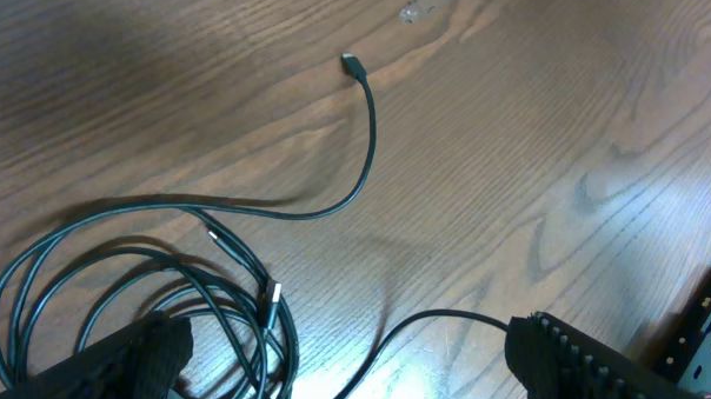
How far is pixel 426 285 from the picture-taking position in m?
0.312

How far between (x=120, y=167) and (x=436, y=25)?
27.8 cm

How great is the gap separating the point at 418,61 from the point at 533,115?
0.132 meters

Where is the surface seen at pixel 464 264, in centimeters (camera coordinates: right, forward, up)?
(9.3, 32.7, -5.5)

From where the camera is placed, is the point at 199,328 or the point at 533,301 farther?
the point at 533,301

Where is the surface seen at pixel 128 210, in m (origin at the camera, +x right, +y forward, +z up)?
(-0.142, 0.238, -0.007)

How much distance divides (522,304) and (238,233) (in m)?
0.255

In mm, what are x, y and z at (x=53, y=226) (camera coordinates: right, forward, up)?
(-180, 224, -16)

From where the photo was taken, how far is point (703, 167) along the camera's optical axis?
0.465 meters

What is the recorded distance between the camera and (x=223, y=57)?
0.884ft

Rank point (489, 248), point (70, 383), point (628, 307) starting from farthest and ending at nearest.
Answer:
1. point (628, 307)
2. point (489, 248)
3. point (70, 383)

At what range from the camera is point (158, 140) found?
0.817 ft

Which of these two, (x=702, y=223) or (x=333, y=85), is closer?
(x=333, y=85)

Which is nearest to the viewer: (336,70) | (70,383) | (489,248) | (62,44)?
(70,383)

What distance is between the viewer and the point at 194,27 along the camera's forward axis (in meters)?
0.264

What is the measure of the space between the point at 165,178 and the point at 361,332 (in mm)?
177

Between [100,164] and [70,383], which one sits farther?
[100,164]

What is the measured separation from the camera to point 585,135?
1.298 ft

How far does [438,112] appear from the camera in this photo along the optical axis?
332 millimetres

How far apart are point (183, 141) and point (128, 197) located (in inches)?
1.93

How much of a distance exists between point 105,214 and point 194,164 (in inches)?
2.42

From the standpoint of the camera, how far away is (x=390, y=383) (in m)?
0.293

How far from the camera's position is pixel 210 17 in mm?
269
